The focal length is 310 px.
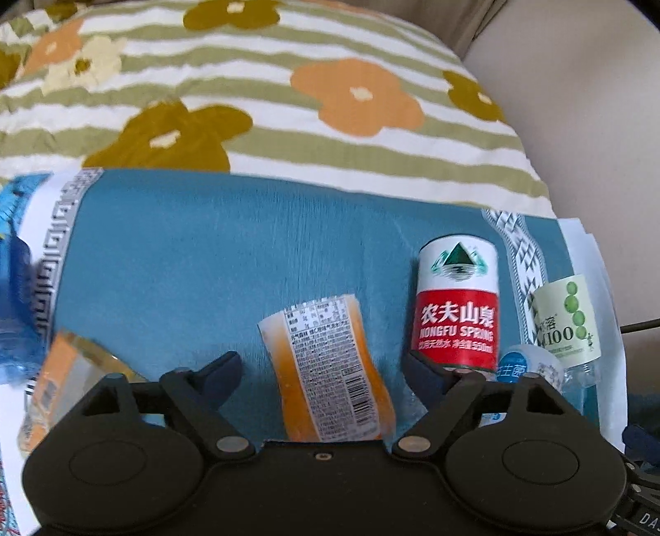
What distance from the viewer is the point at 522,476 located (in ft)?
0.142

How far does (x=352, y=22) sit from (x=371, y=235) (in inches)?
32.09

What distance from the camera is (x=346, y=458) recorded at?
0.191 ft

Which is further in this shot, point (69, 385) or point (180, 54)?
point (180, 54)

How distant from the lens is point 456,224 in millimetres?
268

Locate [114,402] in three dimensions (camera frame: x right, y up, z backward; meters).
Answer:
(-0.070, -0.039, -0.079)

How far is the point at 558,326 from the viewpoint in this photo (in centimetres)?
21.9

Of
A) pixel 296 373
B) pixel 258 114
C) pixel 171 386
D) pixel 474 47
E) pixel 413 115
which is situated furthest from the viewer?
pixel 474 47

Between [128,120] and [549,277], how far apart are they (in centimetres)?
68.9

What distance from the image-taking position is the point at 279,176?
0.441 m

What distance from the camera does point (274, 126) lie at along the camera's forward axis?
471mm

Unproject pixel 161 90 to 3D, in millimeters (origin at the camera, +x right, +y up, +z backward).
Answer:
(-316, 380, -447)

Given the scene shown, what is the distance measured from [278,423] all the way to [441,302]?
0.125m

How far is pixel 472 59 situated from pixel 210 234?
4.224 feet

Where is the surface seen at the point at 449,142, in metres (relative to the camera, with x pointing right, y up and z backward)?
(0.265, 0.303, -0.561)

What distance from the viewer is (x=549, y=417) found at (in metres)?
0.061

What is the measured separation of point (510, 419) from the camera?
64 mm

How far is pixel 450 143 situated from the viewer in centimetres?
56.1

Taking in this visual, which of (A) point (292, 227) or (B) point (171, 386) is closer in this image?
(B) point (171, 386)

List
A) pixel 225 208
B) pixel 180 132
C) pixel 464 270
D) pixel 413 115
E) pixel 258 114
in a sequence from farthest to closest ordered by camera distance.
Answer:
1. pixel 413 115
2. pixel 258 114
3. pixel 180 132
4. pixel 225 208
5. pixel 464 270

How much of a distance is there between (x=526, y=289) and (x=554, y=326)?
54mm

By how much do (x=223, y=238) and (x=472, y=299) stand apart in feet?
0.549
